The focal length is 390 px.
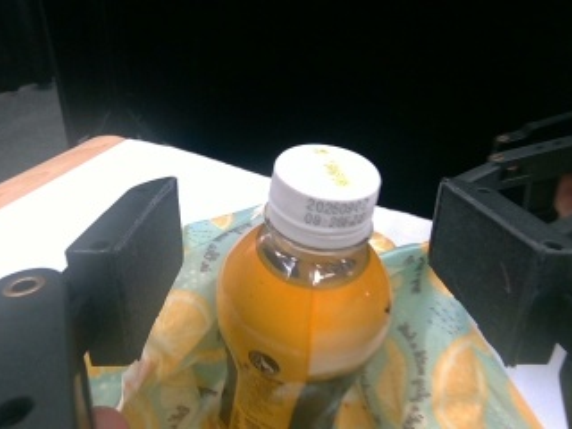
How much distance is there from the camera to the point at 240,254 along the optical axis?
12.5 centimetres

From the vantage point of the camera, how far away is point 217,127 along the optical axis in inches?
49.63

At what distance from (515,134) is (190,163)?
31.1 cm

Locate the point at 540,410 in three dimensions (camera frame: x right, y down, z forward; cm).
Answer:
(15.5, 11.9, 23.5)

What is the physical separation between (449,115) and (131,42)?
1030 mm

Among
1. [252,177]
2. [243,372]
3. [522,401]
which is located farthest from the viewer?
[252,177]

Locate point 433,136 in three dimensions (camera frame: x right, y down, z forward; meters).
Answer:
(0.336, -0.178, 0.886)

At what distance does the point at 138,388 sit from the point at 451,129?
88.0 cm

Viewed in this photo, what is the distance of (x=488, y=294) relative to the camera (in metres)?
0.085

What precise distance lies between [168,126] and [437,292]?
4.391 ft

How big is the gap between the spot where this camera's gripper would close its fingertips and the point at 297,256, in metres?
0.016

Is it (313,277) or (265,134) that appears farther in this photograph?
(265,134)

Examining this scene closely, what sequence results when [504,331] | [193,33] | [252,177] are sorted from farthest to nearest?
[193,33] > [252,177] > [504,331]

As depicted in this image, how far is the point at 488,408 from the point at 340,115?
0.876 m

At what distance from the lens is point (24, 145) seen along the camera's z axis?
5.536 feet

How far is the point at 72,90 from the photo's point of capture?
123.6 centimetres

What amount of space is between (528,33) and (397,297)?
0.741 meters

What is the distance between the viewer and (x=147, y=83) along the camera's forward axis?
52.57 inches

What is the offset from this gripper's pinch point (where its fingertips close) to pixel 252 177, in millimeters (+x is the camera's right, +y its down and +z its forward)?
(-40, -35, 313)

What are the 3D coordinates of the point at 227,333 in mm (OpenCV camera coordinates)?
(-19, 39, 127)

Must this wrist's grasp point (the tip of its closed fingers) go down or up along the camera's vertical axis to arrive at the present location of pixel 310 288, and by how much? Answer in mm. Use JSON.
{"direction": "down", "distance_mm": 26}

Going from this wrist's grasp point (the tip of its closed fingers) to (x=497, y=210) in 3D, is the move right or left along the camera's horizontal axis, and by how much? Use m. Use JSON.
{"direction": "right", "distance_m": 0.043}

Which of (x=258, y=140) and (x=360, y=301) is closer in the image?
(x=360, y=301)

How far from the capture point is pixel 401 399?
0.581ft

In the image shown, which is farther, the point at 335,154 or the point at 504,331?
the point at 335,154

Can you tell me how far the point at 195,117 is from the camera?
128.9 centimetres

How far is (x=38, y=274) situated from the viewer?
0.227 ft
